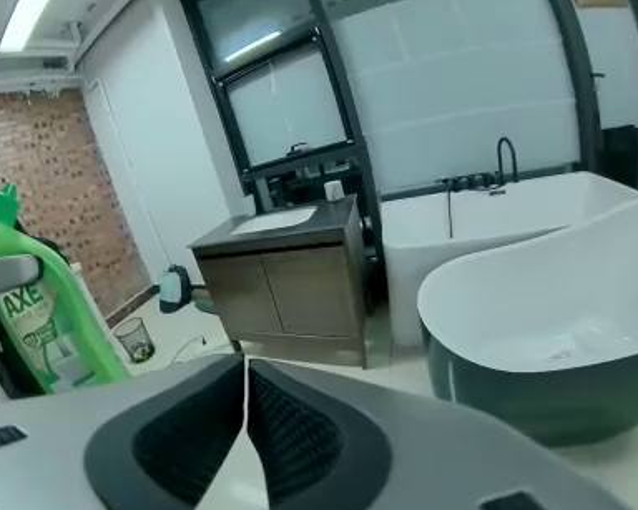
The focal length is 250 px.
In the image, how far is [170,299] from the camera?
1983mm

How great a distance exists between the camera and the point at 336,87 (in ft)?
4.805

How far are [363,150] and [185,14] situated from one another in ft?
5.806

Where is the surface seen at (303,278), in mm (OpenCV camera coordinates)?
(-64, 98, 1058)

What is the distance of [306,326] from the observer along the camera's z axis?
1175 mm

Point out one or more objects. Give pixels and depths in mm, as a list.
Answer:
- bottle [42, 313]: 139 mm

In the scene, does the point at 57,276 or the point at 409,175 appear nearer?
the point at 57,276

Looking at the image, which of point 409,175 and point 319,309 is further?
point 409,175

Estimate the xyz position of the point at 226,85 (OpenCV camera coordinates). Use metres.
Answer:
(-0.644, -1.303, 1.581)

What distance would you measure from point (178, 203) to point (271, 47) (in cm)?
138.3

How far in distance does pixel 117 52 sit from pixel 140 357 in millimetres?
2508

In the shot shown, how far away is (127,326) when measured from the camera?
1.420 m

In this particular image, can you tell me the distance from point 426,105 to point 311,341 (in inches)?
60.92

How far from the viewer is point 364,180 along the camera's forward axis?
5.621 ft

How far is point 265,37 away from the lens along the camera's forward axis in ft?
4.645

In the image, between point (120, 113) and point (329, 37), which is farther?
point (120, 113)

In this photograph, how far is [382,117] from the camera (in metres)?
1.541

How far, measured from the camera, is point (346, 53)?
4.537ft
